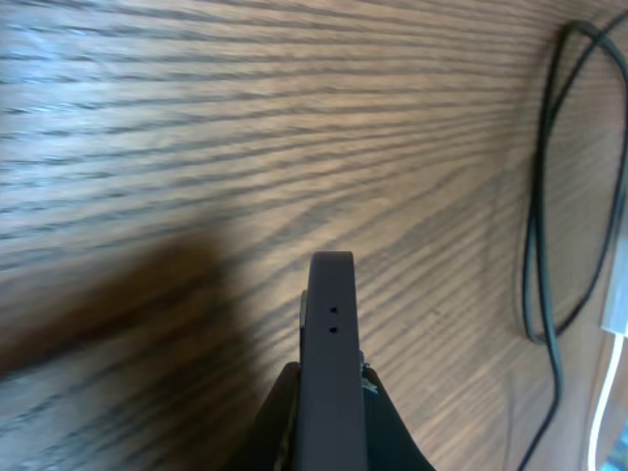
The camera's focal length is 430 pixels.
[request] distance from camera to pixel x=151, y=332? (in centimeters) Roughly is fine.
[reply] ~10 cm.
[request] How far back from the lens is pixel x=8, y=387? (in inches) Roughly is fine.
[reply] ~3 in.
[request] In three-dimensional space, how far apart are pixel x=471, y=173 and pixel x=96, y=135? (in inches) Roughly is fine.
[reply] ~6 in.
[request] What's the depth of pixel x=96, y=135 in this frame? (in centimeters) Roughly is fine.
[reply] ~8 cm.
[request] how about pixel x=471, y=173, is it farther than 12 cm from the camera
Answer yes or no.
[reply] Yes.
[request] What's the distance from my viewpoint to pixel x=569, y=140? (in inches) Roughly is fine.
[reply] ~10 in.
